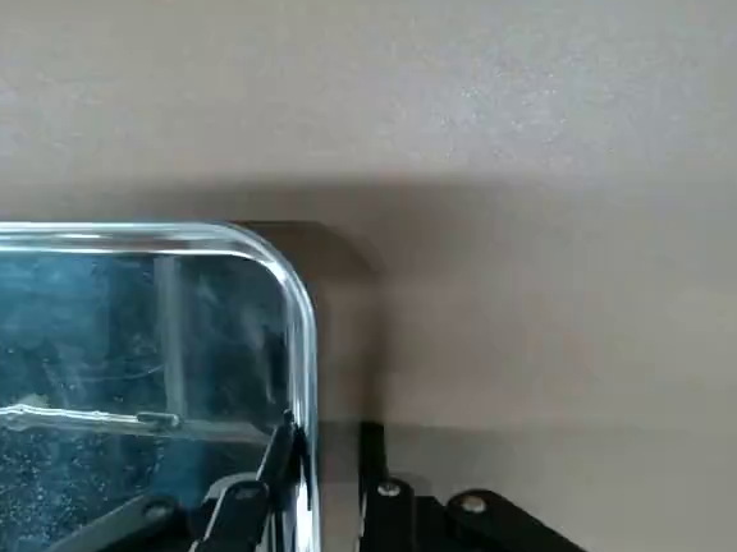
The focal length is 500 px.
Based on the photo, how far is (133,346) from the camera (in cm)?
14.6

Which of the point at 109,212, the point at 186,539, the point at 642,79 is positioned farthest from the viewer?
the point at 109,212

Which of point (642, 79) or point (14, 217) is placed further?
point (14, 217)

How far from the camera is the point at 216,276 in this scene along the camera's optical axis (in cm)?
13.8

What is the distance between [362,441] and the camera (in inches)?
5.44

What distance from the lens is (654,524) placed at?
149mm

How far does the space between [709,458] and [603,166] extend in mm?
90

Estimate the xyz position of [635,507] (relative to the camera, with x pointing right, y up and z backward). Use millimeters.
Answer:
(80, -69, -148)

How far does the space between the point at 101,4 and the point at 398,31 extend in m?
0.08

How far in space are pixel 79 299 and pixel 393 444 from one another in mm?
103

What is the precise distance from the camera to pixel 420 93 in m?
0.13

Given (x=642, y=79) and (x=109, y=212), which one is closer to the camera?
(x=642, y=79)

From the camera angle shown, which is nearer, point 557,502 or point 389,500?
point 389,500

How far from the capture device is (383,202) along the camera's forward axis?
138 millimetres

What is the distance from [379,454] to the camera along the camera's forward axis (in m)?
0.13

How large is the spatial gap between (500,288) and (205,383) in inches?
3.59

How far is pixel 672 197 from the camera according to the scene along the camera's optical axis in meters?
0.13

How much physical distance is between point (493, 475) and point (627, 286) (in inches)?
2.68

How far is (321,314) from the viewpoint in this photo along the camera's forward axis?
14.6cm

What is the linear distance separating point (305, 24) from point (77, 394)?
0.423 feet

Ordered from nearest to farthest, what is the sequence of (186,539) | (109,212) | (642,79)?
1. (186,539)
2. (642,79)
3. (109,212)

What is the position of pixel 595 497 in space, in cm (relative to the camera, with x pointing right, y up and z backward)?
(6.8, -6.7, -14.9)

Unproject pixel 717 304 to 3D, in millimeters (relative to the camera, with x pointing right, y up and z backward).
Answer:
(94, -8, -134)
